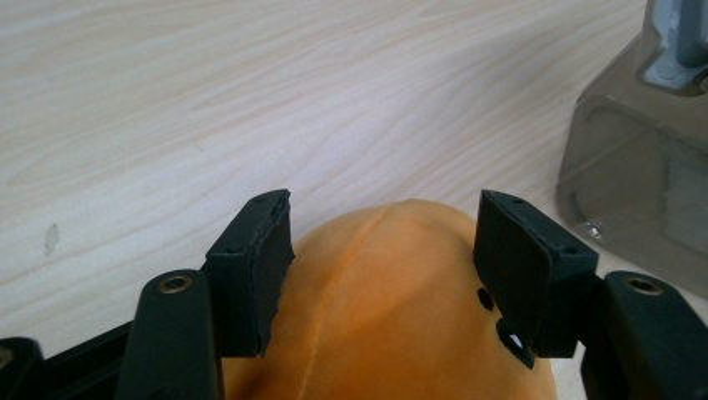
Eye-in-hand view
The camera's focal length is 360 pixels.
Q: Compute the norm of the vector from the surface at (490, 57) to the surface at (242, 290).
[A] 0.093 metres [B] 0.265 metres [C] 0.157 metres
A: B
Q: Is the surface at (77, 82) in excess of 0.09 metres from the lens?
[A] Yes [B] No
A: A
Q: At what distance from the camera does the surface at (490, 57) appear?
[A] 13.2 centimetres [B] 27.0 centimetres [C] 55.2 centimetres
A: B
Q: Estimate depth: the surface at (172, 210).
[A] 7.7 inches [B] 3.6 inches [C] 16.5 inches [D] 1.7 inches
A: A
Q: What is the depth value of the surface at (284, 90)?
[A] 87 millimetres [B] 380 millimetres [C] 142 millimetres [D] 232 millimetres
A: D
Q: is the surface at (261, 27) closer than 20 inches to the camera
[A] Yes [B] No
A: A
